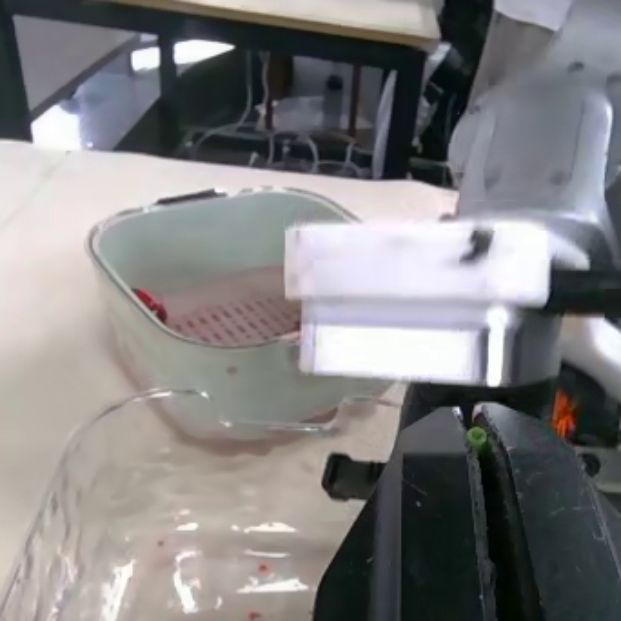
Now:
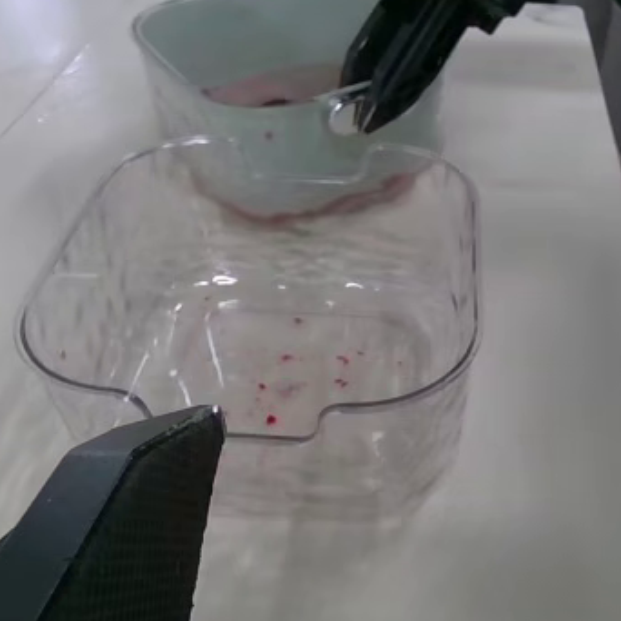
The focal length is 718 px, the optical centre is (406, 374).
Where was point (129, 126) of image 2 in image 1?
[59, 324]
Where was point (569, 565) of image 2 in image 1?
out of view
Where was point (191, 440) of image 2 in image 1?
on the gripper
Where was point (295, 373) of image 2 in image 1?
out of view
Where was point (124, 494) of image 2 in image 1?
on the gripper
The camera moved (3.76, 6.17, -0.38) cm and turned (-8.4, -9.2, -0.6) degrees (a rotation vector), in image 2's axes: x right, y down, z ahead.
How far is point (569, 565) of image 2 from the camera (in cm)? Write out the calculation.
Match in image 1: out of view, so can't triangulate
Estimated depth ≈ 24.9 cm
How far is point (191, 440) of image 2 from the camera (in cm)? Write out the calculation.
Match in image 1: it moves with the camera, so can't triangulate
Estimated depth ≈ 8.9 cm
